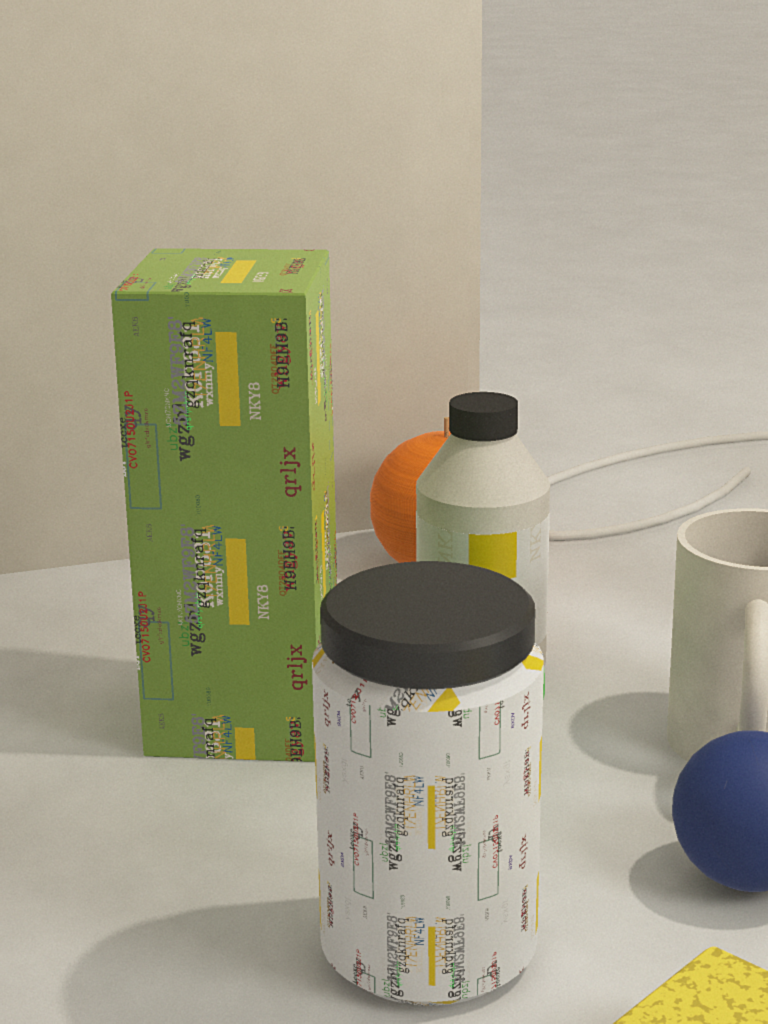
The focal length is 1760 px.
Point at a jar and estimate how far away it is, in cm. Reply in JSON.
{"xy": [428, 780], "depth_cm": 53.4}
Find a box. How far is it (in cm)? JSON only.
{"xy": [227, 494], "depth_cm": 68.1}
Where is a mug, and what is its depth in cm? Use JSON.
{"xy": [719, 629], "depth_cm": 68.7}
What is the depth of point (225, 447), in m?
0.674
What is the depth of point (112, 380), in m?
0.890
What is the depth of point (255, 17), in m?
0.847
